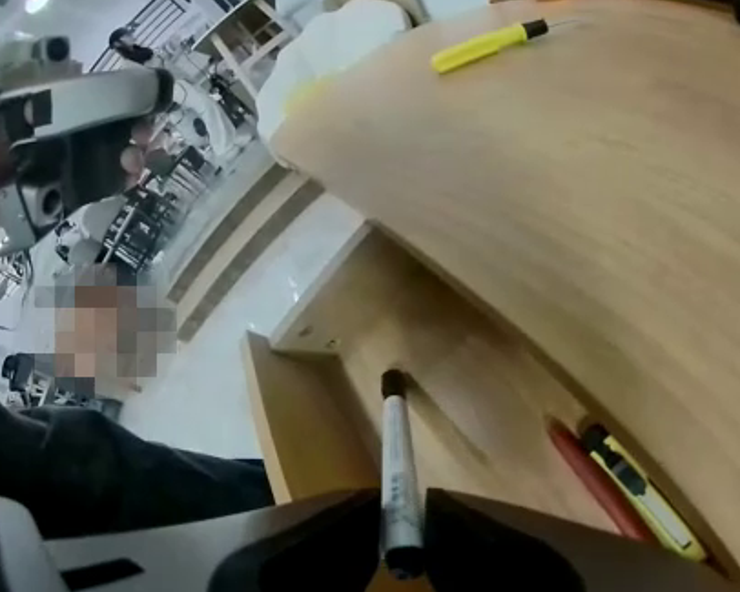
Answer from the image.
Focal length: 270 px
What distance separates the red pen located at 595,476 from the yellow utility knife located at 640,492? Just about 3 centimetres.
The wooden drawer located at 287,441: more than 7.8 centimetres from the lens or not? yes
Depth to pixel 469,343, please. Maybe 19 centimetres.
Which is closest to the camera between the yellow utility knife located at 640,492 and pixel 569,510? The yellow utility knife located at 640,492.
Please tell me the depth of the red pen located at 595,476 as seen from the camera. Somewhere near 9 centimetres.
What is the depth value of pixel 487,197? I'd say 10 centimetres.
